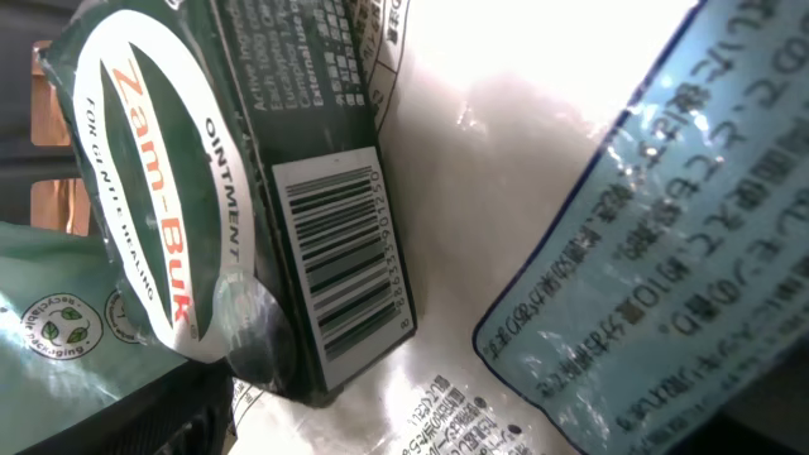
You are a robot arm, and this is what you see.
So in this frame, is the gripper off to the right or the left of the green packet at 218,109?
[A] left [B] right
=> B
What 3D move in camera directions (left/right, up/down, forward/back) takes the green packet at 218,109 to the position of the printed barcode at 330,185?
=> right by 1.3 centimetres, down by 0.9 centimetres, forward by 0.5 centimetres
